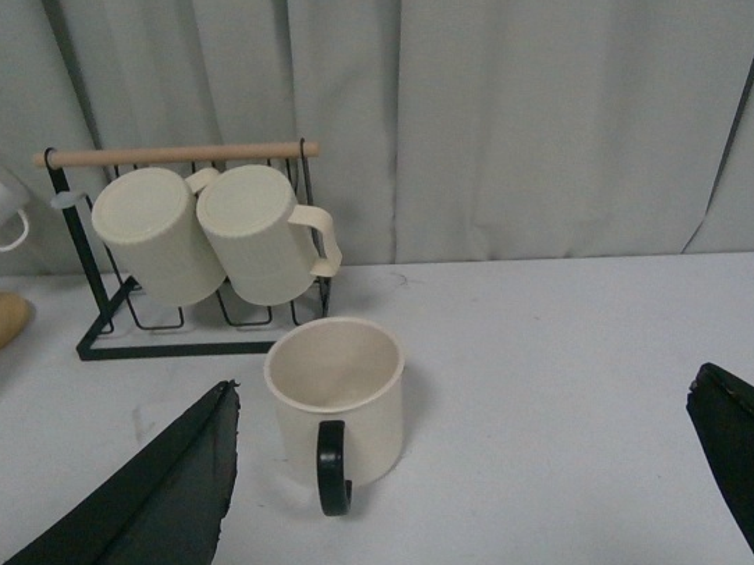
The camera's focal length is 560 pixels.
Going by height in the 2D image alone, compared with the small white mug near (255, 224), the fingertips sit lower.
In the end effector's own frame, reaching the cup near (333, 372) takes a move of 6 cm to the left, 22 cm down and 26 cm forward.
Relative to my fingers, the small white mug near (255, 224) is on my left.
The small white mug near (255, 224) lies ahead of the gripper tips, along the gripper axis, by 29 cm.
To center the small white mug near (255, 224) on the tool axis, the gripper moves 11 cm to the left and 11 cm down.
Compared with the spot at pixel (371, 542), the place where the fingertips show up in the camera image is higher.
